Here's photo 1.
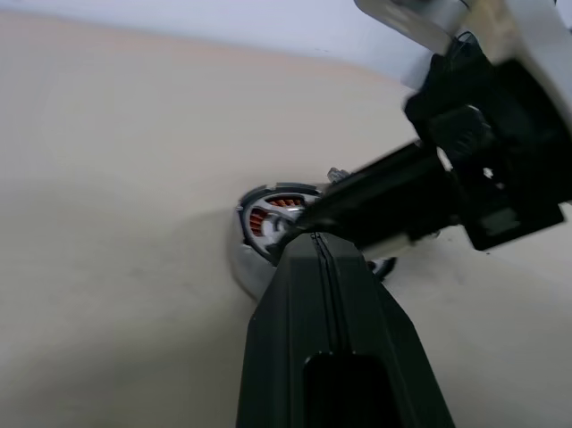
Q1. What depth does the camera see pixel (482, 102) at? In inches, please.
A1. 4

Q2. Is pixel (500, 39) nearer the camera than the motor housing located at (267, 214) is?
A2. yes

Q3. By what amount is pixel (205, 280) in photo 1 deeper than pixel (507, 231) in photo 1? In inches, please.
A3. 2

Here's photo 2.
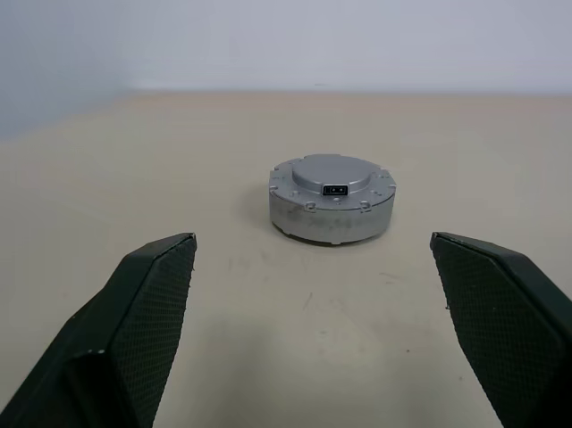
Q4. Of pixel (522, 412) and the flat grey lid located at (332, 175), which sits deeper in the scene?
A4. flat grey lid located at (332, 175)

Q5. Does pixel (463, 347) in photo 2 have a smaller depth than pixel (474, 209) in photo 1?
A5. yes

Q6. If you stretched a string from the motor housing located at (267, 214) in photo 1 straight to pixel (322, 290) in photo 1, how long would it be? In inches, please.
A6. 5

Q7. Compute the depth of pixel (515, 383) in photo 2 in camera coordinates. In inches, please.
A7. 3

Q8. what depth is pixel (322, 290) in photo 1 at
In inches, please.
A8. 3

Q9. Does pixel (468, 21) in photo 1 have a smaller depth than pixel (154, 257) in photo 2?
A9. no

